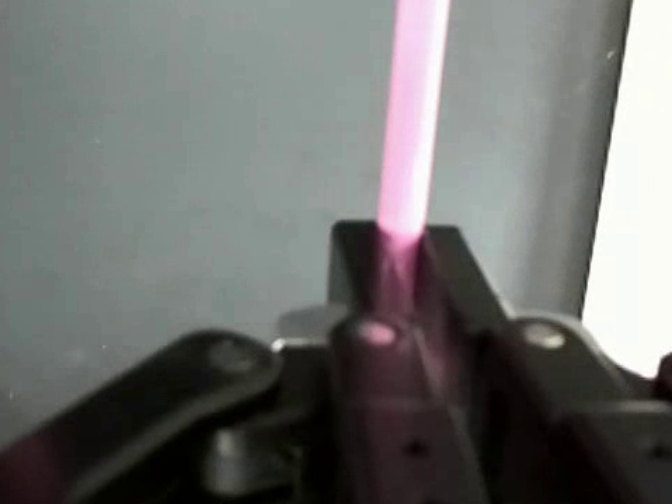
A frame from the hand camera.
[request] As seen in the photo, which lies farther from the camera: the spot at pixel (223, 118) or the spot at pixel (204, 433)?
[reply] the spot at pixel (223, 118)
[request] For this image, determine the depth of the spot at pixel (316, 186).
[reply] about 38.7cm
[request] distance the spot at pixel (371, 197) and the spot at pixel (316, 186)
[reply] about 2.4cm
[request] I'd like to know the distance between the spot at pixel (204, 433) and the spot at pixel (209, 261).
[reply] about 26.4cm
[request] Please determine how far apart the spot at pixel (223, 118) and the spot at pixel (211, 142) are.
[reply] about 1.0cm
